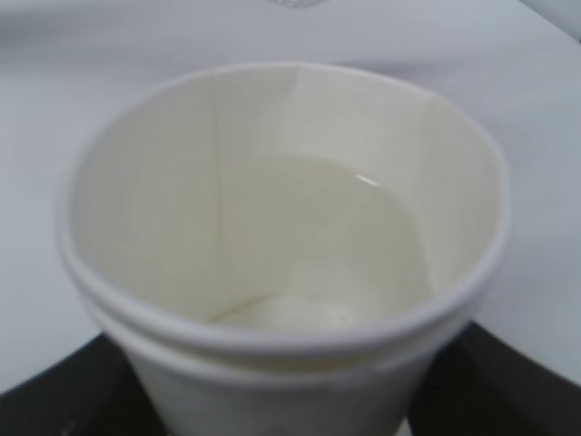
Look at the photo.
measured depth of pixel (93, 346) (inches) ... 3.1
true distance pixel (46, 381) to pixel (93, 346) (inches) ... 0.4
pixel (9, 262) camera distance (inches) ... 8.3
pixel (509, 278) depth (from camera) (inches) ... 8.2
